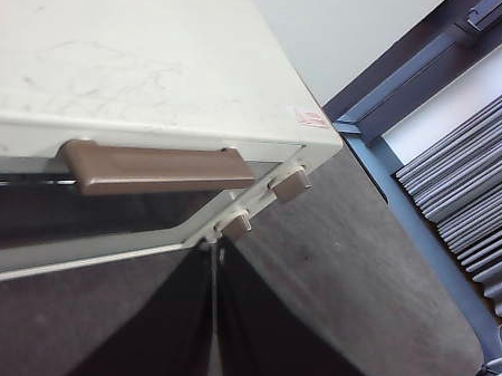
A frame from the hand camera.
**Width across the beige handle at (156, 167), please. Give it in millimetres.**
25

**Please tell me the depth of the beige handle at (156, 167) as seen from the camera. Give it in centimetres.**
27.2

